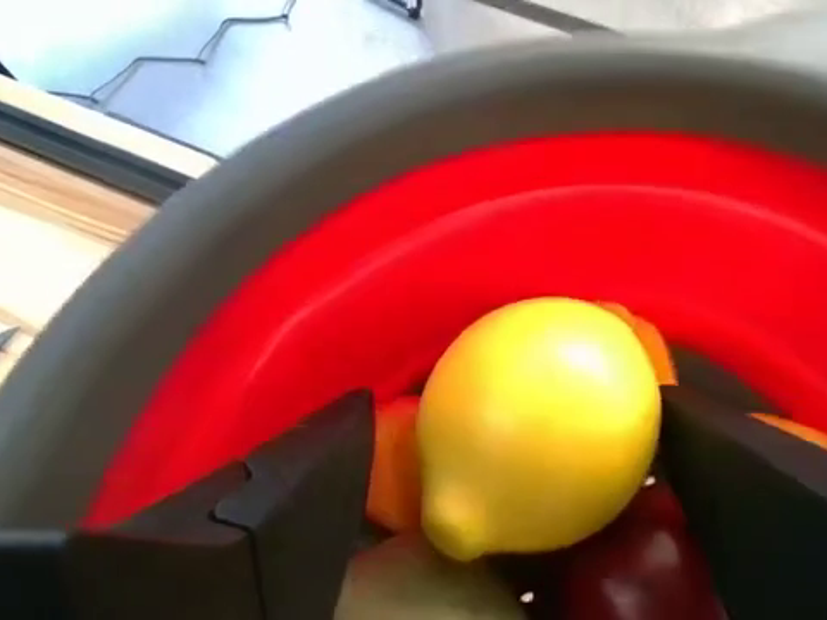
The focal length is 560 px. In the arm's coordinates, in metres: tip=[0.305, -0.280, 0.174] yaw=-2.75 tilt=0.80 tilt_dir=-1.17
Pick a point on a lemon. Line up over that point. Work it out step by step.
Lemon: at (540, 403)
Where the gripper would land: (526, 404)
Offset right in the image ≈ 0.002 m
Offset up in the image ≈ -0.001 m
Image right, in the arm's axes = (cos(yaw), sin(yaw)) = (cos(-2.75), sin(-2.75)) = (-0.924, -0.382)
Image up, in the arm's axes = (-sin(yaw), cos(yaw)) = (0.382, -0.924)
Move = offset right * image right + offset up * image up = 0.002 * (-0.924, -0.382) + (-0.001) * (0.382, -0.924) = (-0.002, 0.000) m
Target = tip + move = (0.305, -0.280) + (-0.002, 0.000) = (0.303, -0.280) m
Length of the move = sqrt((-0.002)^2 + 0.000^2) = 0.002 m
Lined up before moving (within 0.02 m)? 0.002 < 0.02, so yes
